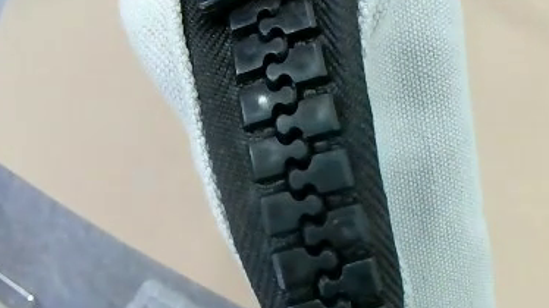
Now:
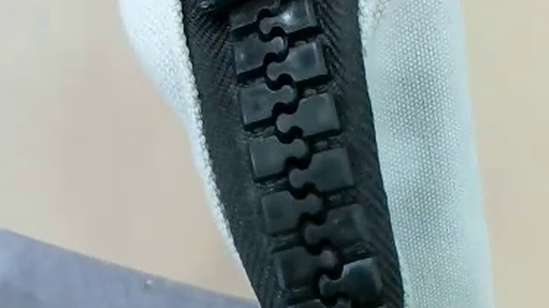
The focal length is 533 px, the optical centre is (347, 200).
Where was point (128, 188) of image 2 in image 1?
[99, 148]
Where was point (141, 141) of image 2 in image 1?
[120, 112]
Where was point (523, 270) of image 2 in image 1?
out of view
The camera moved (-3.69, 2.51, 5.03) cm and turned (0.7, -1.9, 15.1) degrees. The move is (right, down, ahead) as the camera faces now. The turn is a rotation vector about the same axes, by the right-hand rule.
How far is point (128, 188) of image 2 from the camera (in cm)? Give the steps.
In image 1: (99, 148)
Lens distortion: too large to triangulate
Depth ≈ 38.6 cm
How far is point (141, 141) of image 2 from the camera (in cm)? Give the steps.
In image 1: (120, 112)
Lens distortion: too large to triangulate
Depth ≈ 37.8 cm
